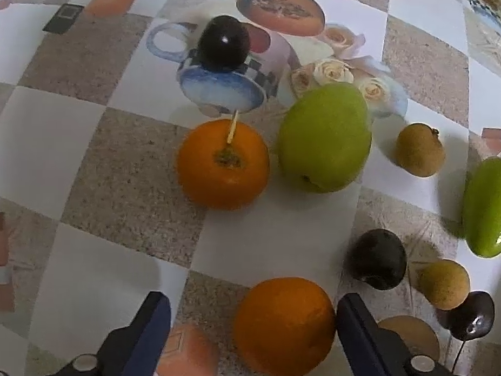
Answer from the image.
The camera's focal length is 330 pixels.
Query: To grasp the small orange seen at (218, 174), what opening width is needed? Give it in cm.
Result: 3.5
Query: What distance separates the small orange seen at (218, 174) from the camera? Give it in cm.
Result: 11.8
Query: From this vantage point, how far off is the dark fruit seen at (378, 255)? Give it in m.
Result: 0.129
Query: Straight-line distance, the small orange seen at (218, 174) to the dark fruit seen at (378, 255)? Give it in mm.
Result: 72
